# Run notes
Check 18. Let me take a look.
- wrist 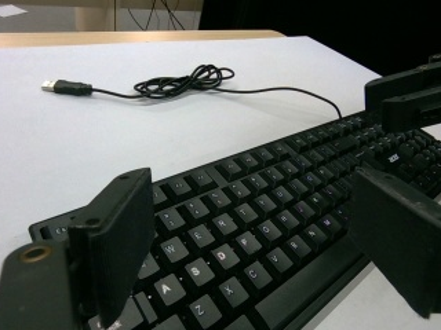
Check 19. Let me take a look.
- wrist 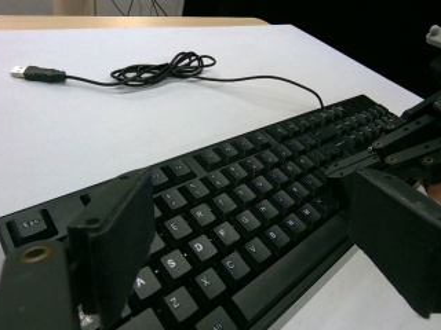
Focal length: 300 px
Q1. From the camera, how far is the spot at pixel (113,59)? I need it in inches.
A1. 14.0 inches

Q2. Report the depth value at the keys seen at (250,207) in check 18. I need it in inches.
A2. 8.5 inches

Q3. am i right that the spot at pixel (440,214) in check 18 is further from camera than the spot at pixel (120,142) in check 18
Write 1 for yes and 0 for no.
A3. 0

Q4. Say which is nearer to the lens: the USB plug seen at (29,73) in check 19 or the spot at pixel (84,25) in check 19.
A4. the USB plug seen at (29,73) in check 19

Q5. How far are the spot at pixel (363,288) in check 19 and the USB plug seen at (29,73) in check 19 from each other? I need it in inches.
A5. 13.2 inches

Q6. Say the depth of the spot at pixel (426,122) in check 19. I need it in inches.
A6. 8.8 inches

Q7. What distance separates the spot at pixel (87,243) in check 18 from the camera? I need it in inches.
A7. 2.6 inches

